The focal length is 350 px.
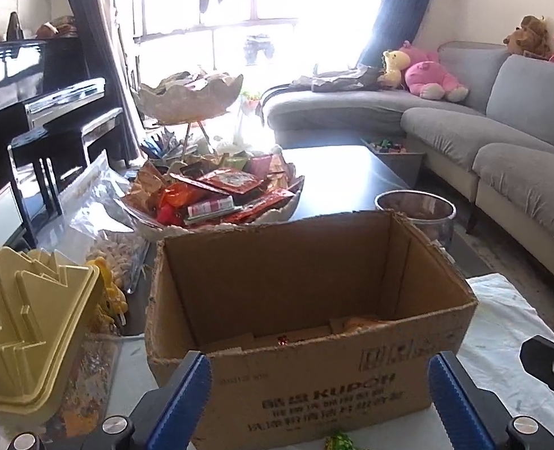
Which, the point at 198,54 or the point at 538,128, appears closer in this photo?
the point at 538,128

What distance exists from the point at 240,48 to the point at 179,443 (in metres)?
4.367

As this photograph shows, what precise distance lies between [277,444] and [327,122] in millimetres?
1751

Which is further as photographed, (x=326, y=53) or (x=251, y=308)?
(x=326, y=53)

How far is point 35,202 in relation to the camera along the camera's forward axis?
1.829 m

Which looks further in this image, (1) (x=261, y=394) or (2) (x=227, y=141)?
(2) (x=227, y=141)

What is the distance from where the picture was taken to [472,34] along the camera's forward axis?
2.117 meters

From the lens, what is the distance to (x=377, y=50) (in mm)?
2385

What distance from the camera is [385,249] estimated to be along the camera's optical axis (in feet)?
1.163

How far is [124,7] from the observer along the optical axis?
10.261 feet

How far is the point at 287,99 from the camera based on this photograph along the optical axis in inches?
72.52

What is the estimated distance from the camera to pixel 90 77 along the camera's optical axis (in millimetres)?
2215

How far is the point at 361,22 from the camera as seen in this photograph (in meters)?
3.179

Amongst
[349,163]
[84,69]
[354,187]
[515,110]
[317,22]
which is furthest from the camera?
[317,22]

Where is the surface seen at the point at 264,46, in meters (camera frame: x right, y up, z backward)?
(-0.204, 2.175, -3.838)

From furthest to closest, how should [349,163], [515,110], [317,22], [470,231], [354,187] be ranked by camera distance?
[317,22], [515,110], [470,231], [349,163], [354,187]

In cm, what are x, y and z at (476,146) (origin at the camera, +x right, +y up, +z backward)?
(76.5, 32.8, -118.1)

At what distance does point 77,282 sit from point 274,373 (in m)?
0.254

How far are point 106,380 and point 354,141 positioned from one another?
1.764 meters

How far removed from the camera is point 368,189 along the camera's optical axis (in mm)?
765

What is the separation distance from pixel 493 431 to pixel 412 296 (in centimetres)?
27.1

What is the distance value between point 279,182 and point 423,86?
188.0 cm

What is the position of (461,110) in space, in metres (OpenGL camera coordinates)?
(1.065, 0.716, -1.784)
